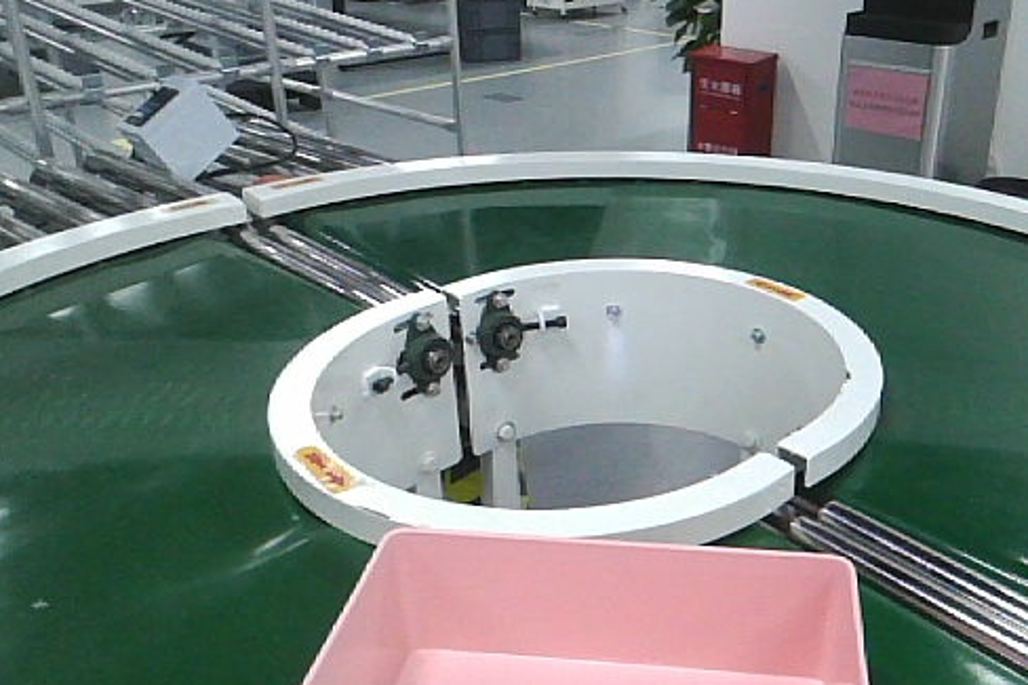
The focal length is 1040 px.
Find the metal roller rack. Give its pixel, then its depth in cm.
(272, 5), 244.2 cm
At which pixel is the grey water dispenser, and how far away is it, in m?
(921, 66), 3.283 m
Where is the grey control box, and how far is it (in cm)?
(182, 125), 196.7 cm
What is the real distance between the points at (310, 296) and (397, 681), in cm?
79.6
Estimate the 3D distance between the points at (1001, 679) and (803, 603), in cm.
16.5
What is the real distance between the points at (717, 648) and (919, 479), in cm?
33.4
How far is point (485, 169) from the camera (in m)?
1.787
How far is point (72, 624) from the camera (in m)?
0.792
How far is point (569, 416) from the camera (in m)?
1.428
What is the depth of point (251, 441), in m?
1.025
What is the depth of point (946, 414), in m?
1.084
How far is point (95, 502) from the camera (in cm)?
93.4
